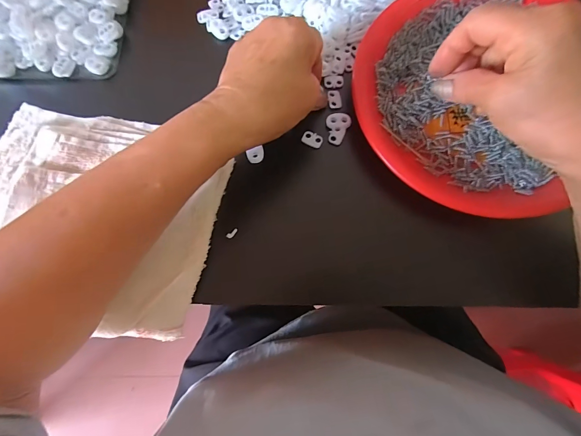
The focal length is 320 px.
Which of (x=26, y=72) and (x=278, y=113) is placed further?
(x=26, y=72)

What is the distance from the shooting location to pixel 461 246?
1.024ft

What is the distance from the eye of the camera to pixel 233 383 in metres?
0.258

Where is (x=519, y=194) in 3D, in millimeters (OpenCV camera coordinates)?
(187, -19, 261)

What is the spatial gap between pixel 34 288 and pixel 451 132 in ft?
1.073

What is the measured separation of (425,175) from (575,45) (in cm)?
12.1

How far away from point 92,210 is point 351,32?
0.927 ft

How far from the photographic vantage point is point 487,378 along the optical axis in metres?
0.260

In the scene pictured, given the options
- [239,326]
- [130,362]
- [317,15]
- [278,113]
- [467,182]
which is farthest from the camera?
[130,362]

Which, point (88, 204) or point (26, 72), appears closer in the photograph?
point (88, 204)

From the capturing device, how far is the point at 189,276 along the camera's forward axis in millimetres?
255

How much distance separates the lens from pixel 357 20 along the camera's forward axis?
0.315 meters

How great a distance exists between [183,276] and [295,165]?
6.48 inches

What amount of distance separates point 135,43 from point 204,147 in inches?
9.13

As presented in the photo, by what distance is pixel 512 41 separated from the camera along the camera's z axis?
0.188 metres

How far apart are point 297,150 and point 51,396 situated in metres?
0.984

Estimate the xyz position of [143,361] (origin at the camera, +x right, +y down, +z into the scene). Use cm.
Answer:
(-46.8, 45.7, 102.4)

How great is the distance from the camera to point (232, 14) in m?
0.330

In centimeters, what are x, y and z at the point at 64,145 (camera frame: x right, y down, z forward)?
(-19.5, -6.2, 27.6)

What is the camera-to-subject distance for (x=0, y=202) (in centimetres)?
26.3

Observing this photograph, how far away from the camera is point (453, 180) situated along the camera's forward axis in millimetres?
275

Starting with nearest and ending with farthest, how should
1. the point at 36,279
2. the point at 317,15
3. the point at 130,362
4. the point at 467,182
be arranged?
the point at 36,279
the point at 467,182
the point at 317,15
the point at 130,362

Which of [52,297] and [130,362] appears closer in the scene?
[52,297]
